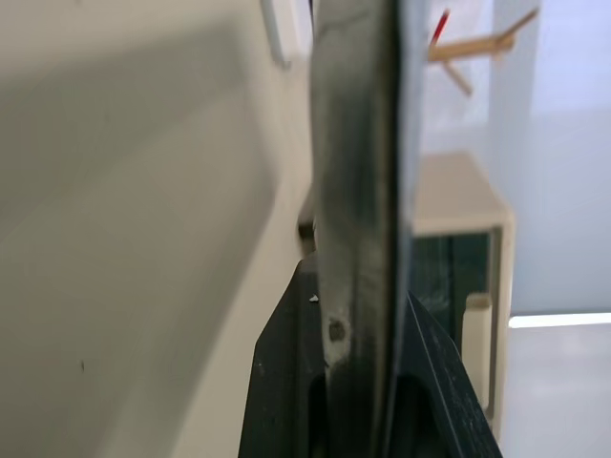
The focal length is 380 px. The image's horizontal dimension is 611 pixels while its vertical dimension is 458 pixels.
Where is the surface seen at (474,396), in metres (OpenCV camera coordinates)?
(0.027, 0.027, 0.060)

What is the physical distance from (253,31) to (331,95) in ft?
0.926

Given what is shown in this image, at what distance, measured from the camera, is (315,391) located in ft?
0.200

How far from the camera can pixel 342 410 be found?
0.191 ft

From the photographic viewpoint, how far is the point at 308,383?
6.0 centimetres

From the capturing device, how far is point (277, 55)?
0.330 meters

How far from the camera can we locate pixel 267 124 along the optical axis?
0.307 m

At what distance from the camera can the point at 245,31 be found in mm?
274

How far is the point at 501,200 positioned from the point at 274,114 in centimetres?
21.8

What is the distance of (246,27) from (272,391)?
0.283 metres

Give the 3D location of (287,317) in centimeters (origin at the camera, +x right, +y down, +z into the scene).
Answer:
(-0.3, 1.6, 7.1)

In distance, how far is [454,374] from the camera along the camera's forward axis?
62 millimetres

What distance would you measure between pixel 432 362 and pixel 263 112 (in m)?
0.266

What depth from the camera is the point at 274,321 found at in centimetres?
7.1

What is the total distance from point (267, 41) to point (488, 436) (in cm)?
34.0

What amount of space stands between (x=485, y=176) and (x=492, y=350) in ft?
0.594

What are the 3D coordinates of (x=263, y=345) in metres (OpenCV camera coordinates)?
(-0.007, 0.021, 0.067)

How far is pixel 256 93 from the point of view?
11.23 inches
